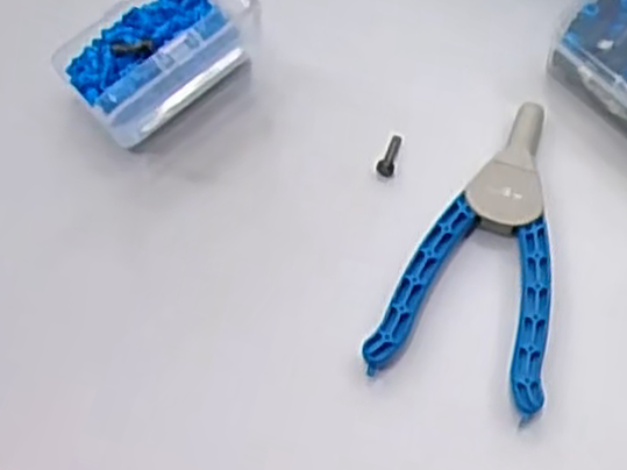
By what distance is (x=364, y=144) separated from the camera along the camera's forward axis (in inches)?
15.83

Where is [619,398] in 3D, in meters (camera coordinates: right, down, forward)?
(0.123, 0.065, 0.358)

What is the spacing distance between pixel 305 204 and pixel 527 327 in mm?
109

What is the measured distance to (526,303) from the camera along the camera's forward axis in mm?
364

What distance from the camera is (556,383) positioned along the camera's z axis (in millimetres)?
363

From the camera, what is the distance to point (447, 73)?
0.413 meters

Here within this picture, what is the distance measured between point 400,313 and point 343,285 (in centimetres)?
3.3

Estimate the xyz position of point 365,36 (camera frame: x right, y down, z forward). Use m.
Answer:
(0.026, -0.092, 0.423)

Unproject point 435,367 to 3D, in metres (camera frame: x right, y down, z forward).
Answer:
(0.051, 0.054, 0.373)

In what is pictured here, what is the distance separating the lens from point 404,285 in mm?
368

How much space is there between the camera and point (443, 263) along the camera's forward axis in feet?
1.245

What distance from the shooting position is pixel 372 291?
0.386 m

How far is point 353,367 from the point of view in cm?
37.8

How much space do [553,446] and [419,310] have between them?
0.075 meters

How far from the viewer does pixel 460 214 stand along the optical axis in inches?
14.80

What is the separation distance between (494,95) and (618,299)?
0.347ft

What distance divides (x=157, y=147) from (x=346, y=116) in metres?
0.084
